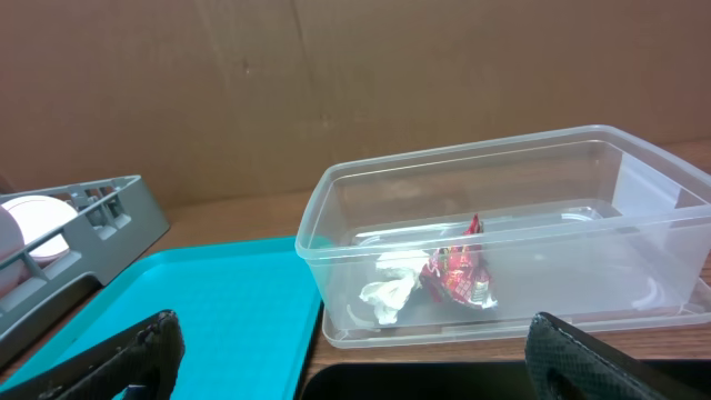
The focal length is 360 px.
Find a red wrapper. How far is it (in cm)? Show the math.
Location: (456, 278)
Endpoints: (421, 281), (489, 275)
Apparent size = sqrt((489 - 421)**2 + (281 - 275)**2) = 68 px
Actual size ~ 5.2 cm
Distance = focal length * actual size / apparent size = 360 * 5.2 / 68 = 27.5 cm
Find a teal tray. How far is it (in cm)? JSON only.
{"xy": [238, 289], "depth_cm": 42.9}
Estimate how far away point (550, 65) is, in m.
0.515
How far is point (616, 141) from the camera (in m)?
0.366
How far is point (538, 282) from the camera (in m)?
0.278
